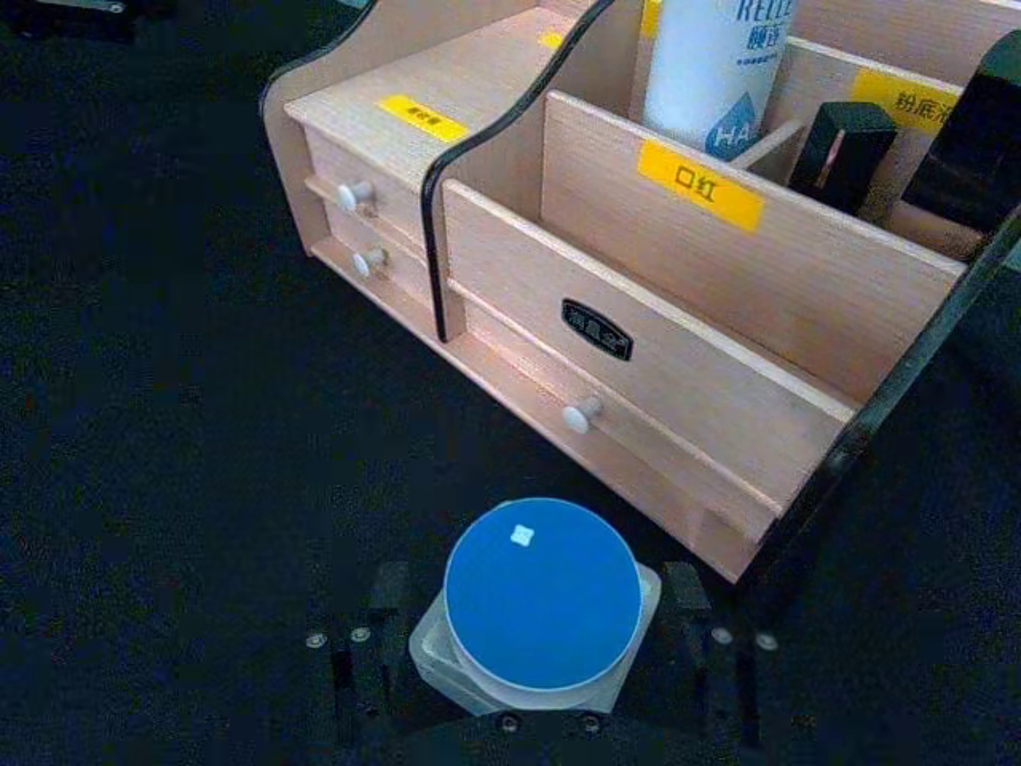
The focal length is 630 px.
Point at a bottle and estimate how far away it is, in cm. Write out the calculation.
Location: (718, 55)
Endpoints: (655, 49), (773, 83)
Span in pixels = √((773 - 655)² + (83 - 49)²) = 123 px
True span ≈ 4.2 cm
Depth = focal length · true span / span in pixels = 630 · 4.2 / 123 = 21.5 cm
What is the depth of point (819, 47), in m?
0.22
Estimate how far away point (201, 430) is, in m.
0.27
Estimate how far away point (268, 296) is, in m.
0.33
